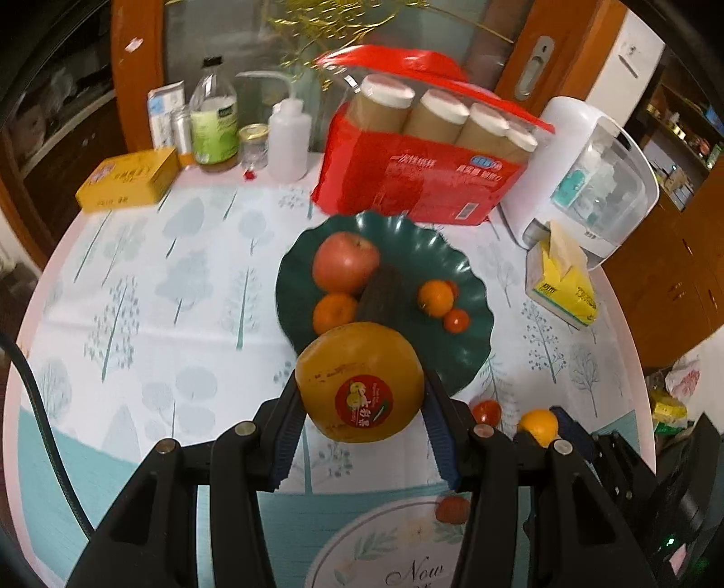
Operator: If the fingers spread to 9 cm, is the small orange fruit near (435, 299) too wide for them?
a) Yes b) No
Robot: b)
Operator: Pretend the robot grabs the red apple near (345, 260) and brings it to the tomato near (488, 413). Does the gripper carry it left or right in the frame?
a) right b) left
Robot: a)
Operator: Would the big yellow-orange fruit near (360, 380) be too wide for fingers opened to 11 cm?
a) Yes b) No
Robot: b)
Operator: Where the tomato near (488, 413) is the reference, is the big yellow-orange fruit near (360, 380) right or left of it in the photo?
a) left b) right
Robot: a)
Operator: Looking through the camera, how would the big yellow-orange fruit near (360, 380) have to move, left/right, up/down and forward/back, to end up at the small orange fruit near (435, 299)?
a) 7.8 cm left; 3.3 cm down; 18.8 cm forward b) 7.8 cm right; 3.3 cm up; 18.8 cm forward c) 7.8 cm right; 3.3 cm down; 18.8 cm forward d) 7.8 cm left; 3.3 cm up; 18.8 cm forward
Robot: b)
Operator: To get to the red apple, which way along the depth axis does the big yellow-orange fruit near (360, 380) move, closer to the camera or farther from it?
a) farther b) closer
Robot: a)
